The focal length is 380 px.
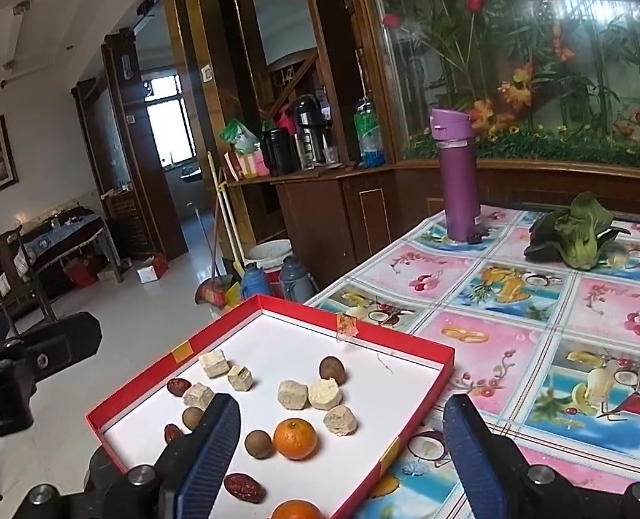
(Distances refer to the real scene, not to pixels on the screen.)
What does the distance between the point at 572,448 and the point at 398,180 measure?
1460mm

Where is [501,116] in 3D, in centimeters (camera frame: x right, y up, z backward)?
(66.0, 54.9, -122.3)

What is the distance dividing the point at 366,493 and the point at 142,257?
4.14 metres

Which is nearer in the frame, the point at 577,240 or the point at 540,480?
the point at 540,480

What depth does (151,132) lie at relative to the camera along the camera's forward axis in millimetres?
3341

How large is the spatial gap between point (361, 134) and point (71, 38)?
394.6 centimetres

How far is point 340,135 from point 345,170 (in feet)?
0.61

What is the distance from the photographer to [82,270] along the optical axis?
3.54 m

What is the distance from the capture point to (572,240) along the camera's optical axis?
1.378ft

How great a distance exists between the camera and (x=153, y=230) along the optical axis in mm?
3532

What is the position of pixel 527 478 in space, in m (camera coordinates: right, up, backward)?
(0.047, -0.048, -0.065)

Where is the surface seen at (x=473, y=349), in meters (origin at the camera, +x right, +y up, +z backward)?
(0.151, -0.087, -0.343)

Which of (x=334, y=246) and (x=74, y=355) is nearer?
(x=74, y=355)

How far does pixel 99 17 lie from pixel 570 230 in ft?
13.67

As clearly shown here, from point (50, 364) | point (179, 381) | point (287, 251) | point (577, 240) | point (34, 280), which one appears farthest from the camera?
point (34, 280)

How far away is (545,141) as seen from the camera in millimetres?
1171

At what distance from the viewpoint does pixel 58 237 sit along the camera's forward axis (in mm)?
2982

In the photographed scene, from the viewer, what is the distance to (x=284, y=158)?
1814 millimetres

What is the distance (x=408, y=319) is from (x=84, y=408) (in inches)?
74.37

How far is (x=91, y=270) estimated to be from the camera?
3.62 m

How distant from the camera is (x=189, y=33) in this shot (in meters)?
1.97

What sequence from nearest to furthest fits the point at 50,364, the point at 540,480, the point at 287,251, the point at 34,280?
the point at 540,480, the point at 50,364, the point at 287,251, the point at 34,280

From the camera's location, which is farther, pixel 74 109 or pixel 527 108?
pixel 74 109
